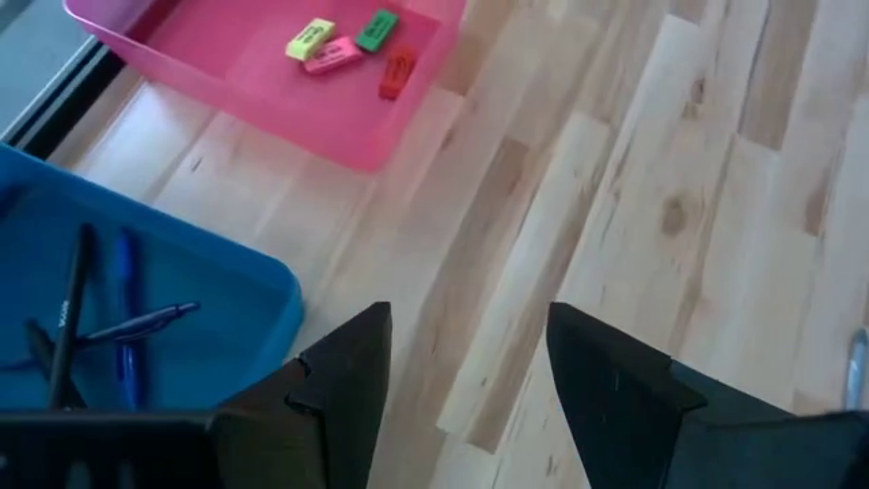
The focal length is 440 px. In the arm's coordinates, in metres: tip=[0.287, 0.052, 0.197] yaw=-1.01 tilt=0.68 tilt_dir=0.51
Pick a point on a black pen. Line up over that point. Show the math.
Black pen: pixel (71, 307)
Where the gripper would land: (442, 374)
Error right in the picture ~ -0.253 m
Error up in the picture ~ 0.042 m
Picture right, in the arm's axes = (cos(yaw), sin(yaw)) = (cos(-1.01), sin(-1.01)) = (0.532, -0.847)
Picture up, in the arm's axes = (-sin(yaw), cos(yaw)) = (0.847, 0.532)
Move = error right * picture right + error up * picture up = -0.253 * (0.532, -0.847) + 0.042 * (0.847, 0.532) = (-0.099, 0.237) m
Target = tip + move = (0.287, 0.052) + (-0.099, 0.237) = (0.188, 0.289) m
Length of the move = sqrt((-0.099)**2 + 0.237**2) = 0.257 m
Lined up to begin with (within 0.02 m)? 0.257 >= 0.02, so no
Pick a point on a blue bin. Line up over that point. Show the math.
Blue bin: pixel (222, 348)
Where the gripper would land: (442, 374)
Error right in the picture ~ -0.156 m
Error up in the picture ~ 0.017 m
Picture right, in the arm's axes = (cos(yaw), sin(yaw)) = (cos(-1.01), sin(-1.01)) = (0.532, -0.847)
Picture up, in the arm's axes = (-sin(yaw), cos(yaw)) = (0.847, 0.532)
Move = error right * picture right + error up * picture up = -0.156 * (0.532, -0.847) + 0.017 * (0.847, 0.532) = (-0.069, 0.141) m
Target = tip + move = (0.287, 0.052) + (-0.069, 0.141) = (0.218, 0.193) m
Length of the move = sqrt((-0.069)**2 + 0.141**2) = 0.157 m
Lined up to begin with (within 0.02 m)? 0.157 >= 0.02, so no
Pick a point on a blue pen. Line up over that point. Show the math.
Blue pen: pixel (125, 266)
Where the gripper would land: (442, 374)
Error right in the picture ~ -0.230 m
Error up in the picture ~ 0.074 m
Picture right, in the arm's axes = (cos(yaw), sin(yaw)) = (cos(-1.01), sin(-1.01)) = (0.532, -0.847)
Picture up, in the arm's axes = (-sin(yaw), cos(yaw)) = (0.847, 0.532)
Move = error right * picture right + error up * picture up = -0.230 * (0.532, -0.847) + 0.074 * (0.847, 0.532) = (-0.060, 0.234) m
Target = tip + move = (0.287, 0.052) + (-0.060, 0.234) = (0.227, 0.286) m
Length of the move = sqrt((-0.060)**2 + 0.234**2) = 0.242 m
Lined up to begin with (within 0.02 m)? 0.242 >= 0.02, so no
